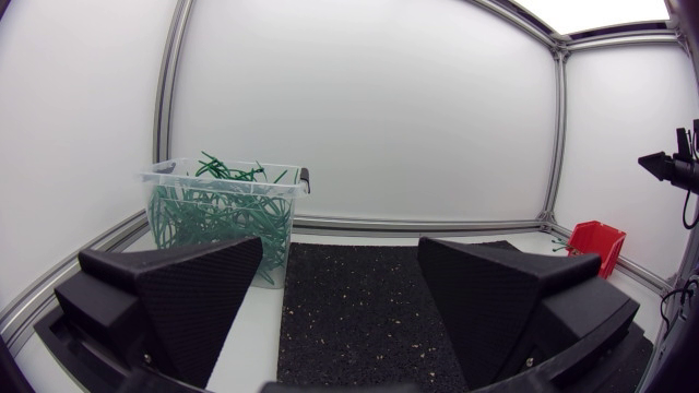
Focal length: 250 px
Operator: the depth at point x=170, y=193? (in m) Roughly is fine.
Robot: Around 0.30 m.
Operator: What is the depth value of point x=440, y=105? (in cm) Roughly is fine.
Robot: It's about 63 cm away.
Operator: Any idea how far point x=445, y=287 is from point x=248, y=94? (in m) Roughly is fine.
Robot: I get 0.60 m.
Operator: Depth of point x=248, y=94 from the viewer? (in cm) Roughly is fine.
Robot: Point x=248, y=94 sits about 56 cm away.
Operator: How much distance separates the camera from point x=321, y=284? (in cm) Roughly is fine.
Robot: Around 37 cm.
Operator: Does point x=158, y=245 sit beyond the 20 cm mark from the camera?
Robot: Yes.
